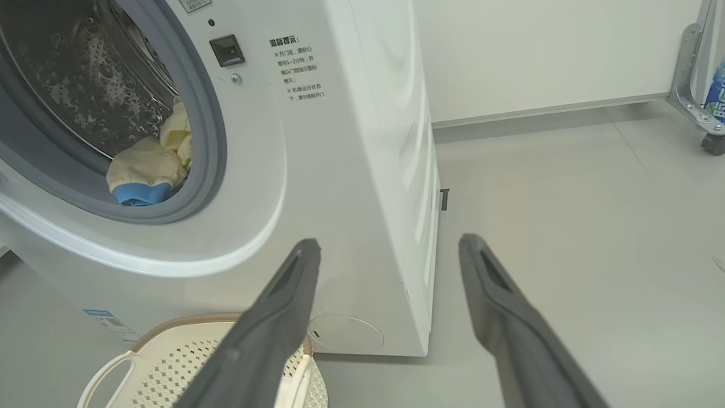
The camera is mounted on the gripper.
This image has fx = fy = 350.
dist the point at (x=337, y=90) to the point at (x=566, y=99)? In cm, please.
About 79.4cm

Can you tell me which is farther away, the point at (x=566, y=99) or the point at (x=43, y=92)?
The point at (x=566, y=99)

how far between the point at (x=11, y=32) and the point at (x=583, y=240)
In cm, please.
About 88.6cm

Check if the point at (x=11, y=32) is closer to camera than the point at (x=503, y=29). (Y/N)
Y

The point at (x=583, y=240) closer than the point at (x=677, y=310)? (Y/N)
N

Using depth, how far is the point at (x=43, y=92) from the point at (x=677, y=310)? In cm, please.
About 91.8cm

